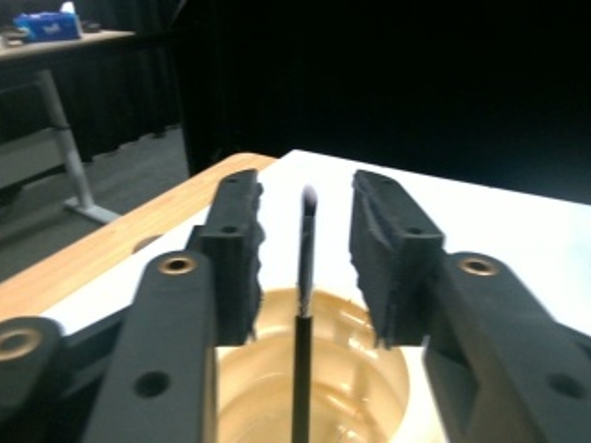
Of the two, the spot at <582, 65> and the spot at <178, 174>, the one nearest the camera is the spot at <582, 65>.
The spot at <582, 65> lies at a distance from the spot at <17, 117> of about 1.85 metres.
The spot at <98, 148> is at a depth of 2.19 metres.
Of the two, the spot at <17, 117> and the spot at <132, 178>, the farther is the spot at <132, 178>.
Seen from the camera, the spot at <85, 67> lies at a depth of 1.99 metres.
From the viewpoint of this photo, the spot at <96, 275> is 0.36 metres away.
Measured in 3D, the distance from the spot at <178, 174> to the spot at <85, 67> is 0.72 metres.
